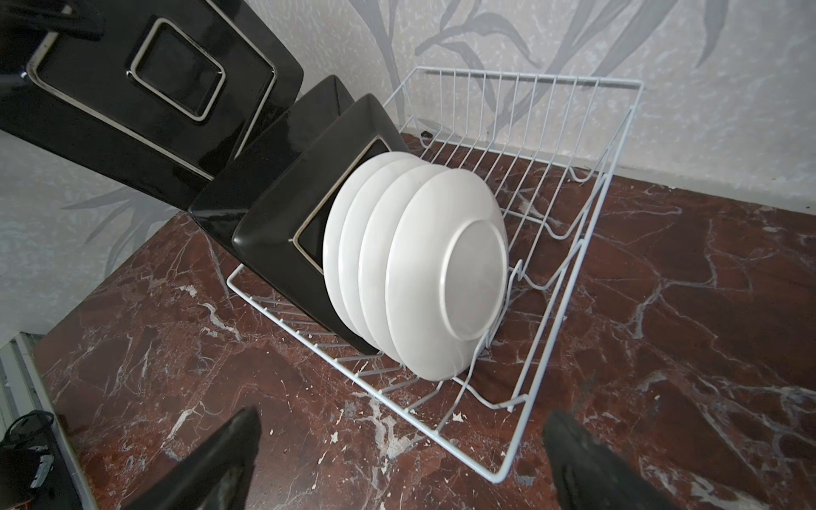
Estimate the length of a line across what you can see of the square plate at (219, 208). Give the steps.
Actual size ~ 19.9 cm
Opposite edges: (212, 236), (327, 77)
Size in the image = sqrt((327 - 212)**2 + (236 - 77)**2) = 196 px
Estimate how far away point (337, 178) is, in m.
0.27
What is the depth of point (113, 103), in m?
0.23
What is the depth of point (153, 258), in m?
0.58
